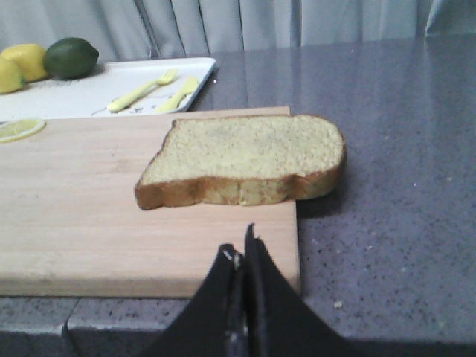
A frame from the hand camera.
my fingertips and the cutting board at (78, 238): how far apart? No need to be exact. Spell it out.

fifteen centimetres

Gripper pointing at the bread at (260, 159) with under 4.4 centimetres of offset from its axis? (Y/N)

Y

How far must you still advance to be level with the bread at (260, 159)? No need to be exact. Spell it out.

fifteen centimetres

